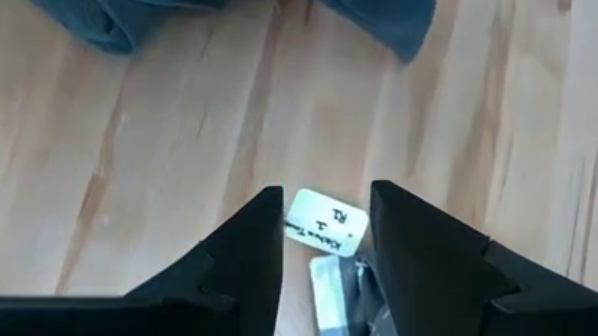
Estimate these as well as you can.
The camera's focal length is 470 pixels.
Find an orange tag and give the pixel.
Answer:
No orange tag in this image.
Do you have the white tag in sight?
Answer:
Yep.
